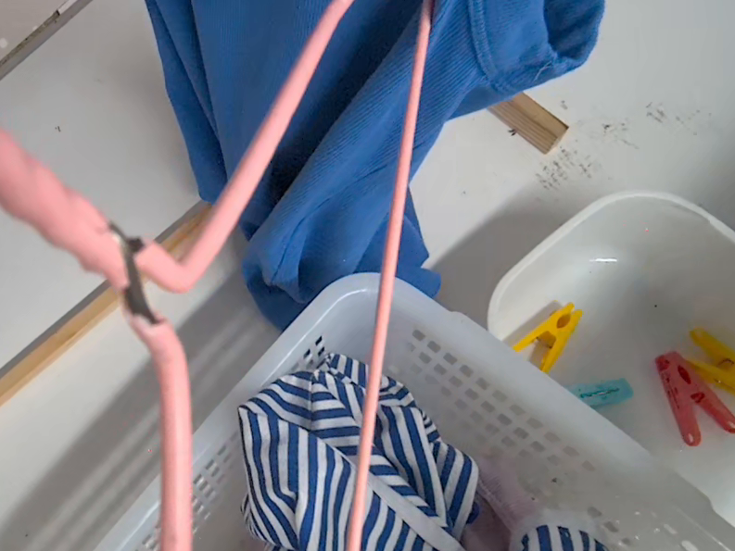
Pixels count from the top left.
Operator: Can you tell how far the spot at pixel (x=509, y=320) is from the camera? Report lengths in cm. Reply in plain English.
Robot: Depth: 48.3 centimeters.
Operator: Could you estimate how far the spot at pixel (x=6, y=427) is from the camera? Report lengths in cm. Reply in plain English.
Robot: Somewhere near 40.7 centimeters.
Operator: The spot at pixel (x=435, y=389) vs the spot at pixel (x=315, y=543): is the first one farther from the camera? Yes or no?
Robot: yes
